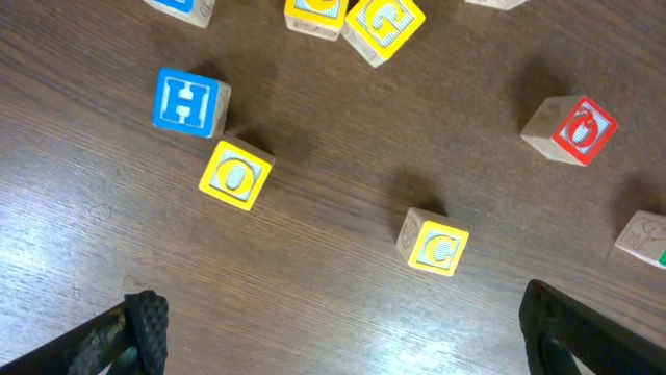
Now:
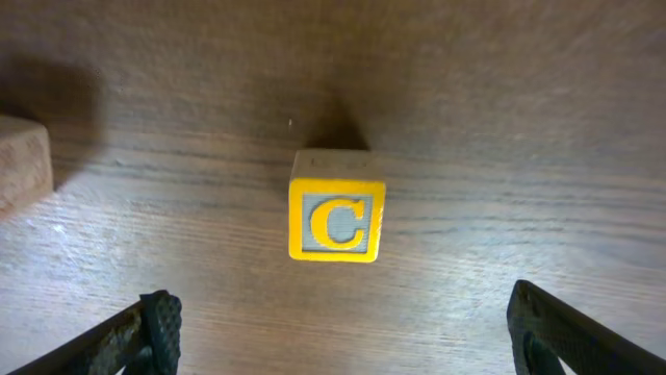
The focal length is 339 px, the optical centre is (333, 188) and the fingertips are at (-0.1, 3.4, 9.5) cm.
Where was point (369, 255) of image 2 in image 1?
[449, 272]
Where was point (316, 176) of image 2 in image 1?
[436, 222]
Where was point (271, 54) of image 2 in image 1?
[414, 154]
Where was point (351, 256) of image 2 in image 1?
[440, 270]
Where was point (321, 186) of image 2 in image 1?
[439, 228]
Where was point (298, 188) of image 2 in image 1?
[428, 226]
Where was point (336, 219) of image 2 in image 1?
[440, 247]
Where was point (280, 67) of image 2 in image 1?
[416, 161]
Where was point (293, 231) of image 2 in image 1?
[416, 249]
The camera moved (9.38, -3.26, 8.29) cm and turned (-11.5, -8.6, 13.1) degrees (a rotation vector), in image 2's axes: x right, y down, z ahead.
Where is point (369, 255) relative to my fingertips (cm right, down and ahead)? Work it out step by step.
Same point in image 1: (449, 272)
Lens distortion: small
With the camera's turn undone = (449, 272) rotated by (11.5, 8.6, -13.1) degrees = (515, 171)
Shift in x = 515 − 369 = 146 px
Pixels from centre = 515 − 333 = 182 px
Depth = (focal length × move right − pixels from centre × move ahead) / shift = (339 × 9.38 − 182 × 8.29) / 146 = (3179.82 − 1508.78) / 146 = 1671.04 / 146 = 11.4 cm
Right of the camera = (x − centre x) × depth / focal length = (369 − 333) × 11.4 / 339 = 1.2 cm
Down from the camera = (y − centre y) × depth / focal length = (255 − 188) × 11.4 / 339 = 2.3 cm
Offset = (right, down, depth) − fingertips = (1.2, 2.3, 11.4) − (-0.1, 3.4, 9.5) = (1.3, -1.1, 1.9) cm
Is that point where the fingertips would close? no
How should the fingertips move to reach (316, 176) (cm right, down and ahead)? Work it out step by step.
Same point in image 1: (436, 222)
Lens distortion: small
With the camera's turn undone = (436, 222) rotated by (11.5, 8.6, -13.1) degrees = (493, 122)
Shift in x = 493 − 316 = 177 px
Pixels from centre = 493 − 333 = 160 px
Depth = (focal length × move right − pixels from centre × move ahead) / shift = (339 × 9.38 − 160 × 8.29) / 177 = (3179.82 − 1326.4) / 177 = 1853.42 / 177 = 10.5 cm
Right of the camera = (x − centre x) × depth / focal length = (316 − 333) × 10.5 / 339 = -0.5 cm
Down from the camera = (y − centre y) × depth / focal length = (176 − 188) × 10.5 / 339 = -0.4 cm
Offset = (right, down, depth) − fingertips = (-0.5, -0.4, 10.5) − (-0.1, 3.4, 9.5) = (-0.4, -3.8, 1.0) cm
Is that point where the fingertips would close? no
